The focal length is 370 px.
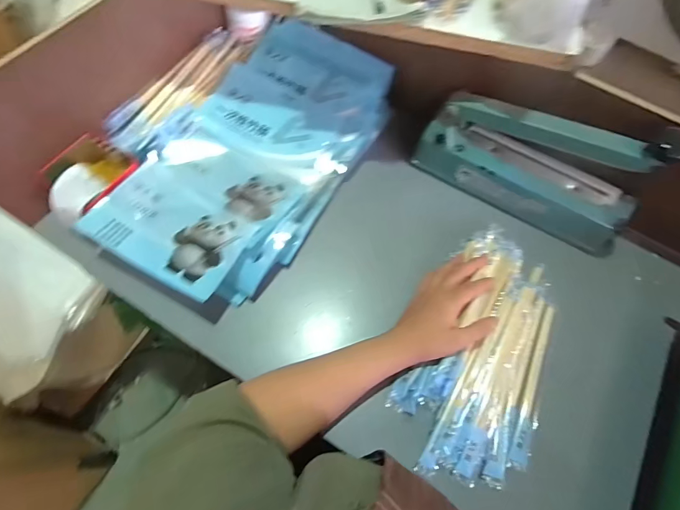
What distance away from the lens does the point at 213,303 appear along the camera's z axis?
486 millimetres

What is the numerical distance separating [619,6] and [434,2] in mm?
227

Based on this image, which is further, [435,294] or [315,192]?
[315,192]

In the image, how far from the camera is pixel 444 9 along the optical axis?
1.444ft

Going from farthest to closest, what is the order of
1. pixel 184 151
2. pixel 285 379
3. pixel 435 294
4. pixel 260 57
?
pixel 260 57 → pixel 184 151 → pixel 435 294 → pixel 285 379

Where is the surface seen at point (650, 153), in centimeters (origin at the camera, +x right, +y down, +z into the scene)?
(35.6, -11.6, 42.4)

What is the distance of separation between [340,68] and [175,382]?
87.5 cm

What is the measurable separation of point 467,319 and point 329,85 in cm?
39.8

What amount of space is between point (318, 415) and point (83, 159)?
45.9cm

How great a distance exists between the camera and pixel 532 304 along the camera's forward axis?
483 millimetres

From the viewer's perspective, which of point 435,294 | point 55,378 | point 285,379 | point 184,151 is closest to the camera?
point 285,379

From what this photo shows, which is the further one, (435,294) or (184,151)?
(184,151)

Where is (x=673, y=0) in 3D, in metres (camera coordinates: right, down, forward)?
(0.374, -0.285, 0.418)

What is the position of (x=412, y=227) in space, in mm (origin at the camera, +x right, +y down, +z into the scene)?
(132, -49, 681)

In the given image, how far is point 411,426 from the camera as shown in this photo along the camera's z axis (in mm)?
439

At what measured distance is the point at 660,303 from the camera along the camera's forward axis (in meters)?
0.518

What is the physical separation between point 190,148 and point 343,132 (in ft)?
0.728

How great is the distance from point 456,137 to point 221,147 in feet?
1.116

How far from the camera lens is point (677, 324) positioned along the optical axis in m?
0.496

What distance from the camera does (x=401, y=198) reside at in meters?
0.661

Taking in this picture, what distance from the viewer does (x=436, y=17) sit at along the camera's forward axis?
442mm

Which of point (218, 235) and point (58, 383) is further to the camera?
point (58, 383)

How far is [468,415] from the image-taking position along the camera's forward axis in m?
0.419
